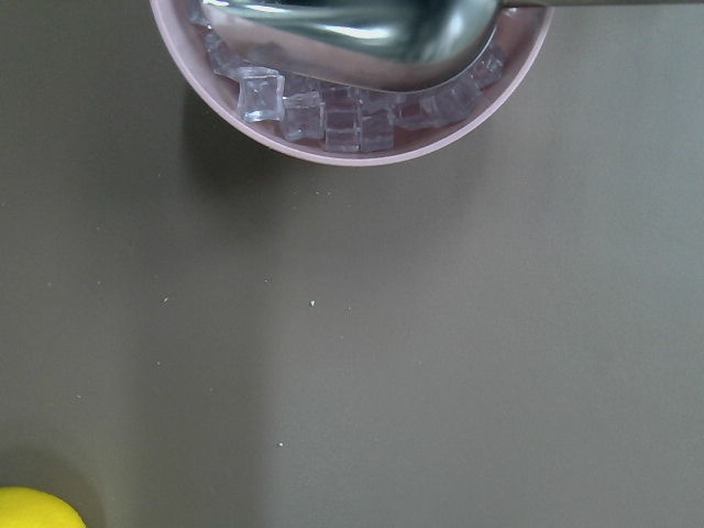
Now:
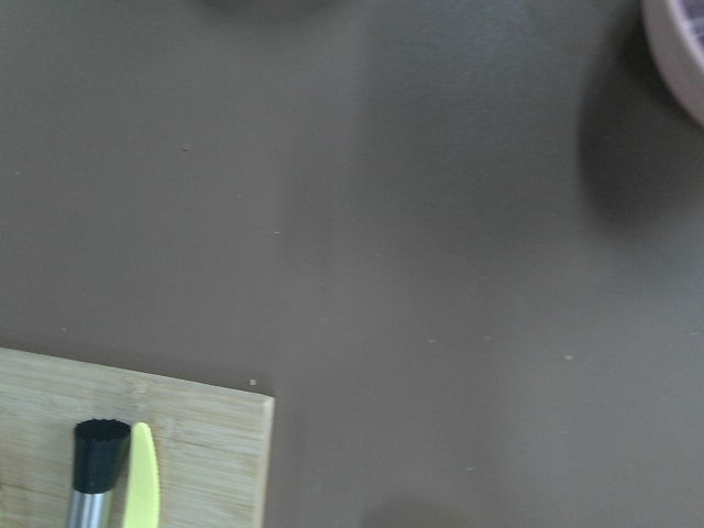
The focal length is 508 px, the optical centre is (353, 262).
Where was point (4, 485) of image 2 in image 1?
out of view
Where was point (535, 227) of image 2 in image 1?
[143, 185]
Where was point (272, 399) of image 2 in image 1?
out of view
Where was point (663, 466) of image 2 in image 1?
[241, 390]
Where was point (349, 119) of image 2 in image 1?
out of view
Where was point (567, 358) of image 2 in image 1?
[167, 300]
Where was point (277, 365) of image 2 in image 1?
out of view
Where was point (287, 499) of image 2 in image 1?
out of view
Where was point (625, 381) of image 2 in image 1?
[213, 320]
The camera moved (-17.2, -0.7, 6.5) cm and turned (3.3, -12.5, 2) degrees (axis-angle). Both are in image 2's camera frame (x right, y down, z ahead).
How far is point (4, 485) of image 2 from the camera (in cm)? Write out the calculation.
Same point in image 1: out of view, so can't triangulate
Depth by eye ≈ 34.0 cm
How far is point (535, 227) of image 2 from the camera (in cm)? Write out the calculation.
Same point in image 1: (143, 185)
Lens distortion: small
With the camera's turn undone = (143, 185) rotated by (-3.3, 12.5, -2) degrees = (263, 224)
Shift in x = 263 − 535 = -272 px
Pixels from centre = 263 − 353 = -90 px
Depth = (focal length × move right − pixels from centre × move ahead) / shift = (508 × (-17.2) − (-90) × 6.5) / (-272) = (-8737.6 − (-585)) / (-272) = -8152.6 / (-272) = 30.0 cm
